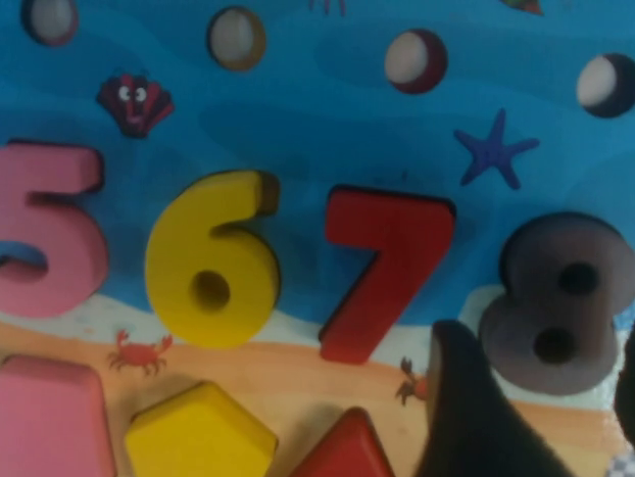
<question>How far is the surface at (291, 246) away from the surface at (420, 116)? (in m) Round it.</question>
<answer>0.04m.</answer>
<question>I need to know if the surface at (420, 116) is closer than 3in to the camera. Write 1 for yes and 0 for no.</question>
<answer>0</answer>
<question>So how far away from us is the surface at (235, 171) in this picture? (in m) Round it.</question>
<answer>0.14m.</answer>
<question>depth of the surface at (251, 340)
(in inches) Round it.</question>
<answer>6in.</answer>
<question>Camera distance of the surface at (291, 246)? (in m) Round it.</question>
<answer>0.14m.</answer>
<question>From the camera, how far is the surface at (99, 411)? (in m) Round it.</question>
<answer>0.15m.</answer>
